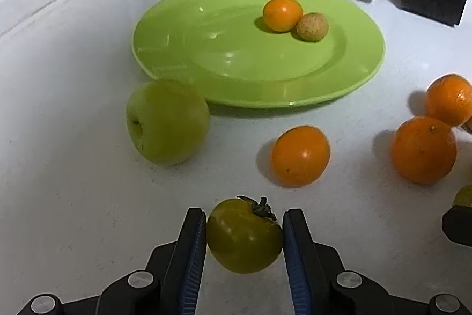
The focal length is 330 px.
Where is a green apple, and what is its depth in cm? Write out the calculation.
Pixel: (168, 122)
Opposite edges: (153, 80), (184, 162)
Size in pixels = √((184 − 153)² + (162 − 80)²) = 88 px
True size ≈ 4.9 cm
Depth = focal length × true size ÷ size in pixels = 330 × 4.9 ÷ 88 = 18.4 cm
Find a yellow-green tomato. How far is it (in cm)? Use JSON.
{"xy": [244, 245], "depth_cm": 11.1}
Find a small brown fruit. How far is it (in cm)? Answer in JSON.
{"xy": [311, 26], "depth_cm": 27.2}
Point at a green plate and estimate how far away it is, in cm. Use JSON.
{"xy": [194, 49], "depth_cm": 27.4}
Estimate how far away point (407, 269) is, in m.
0.149
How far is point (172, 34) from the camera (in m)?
0.285
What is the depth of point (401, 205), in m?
0.176
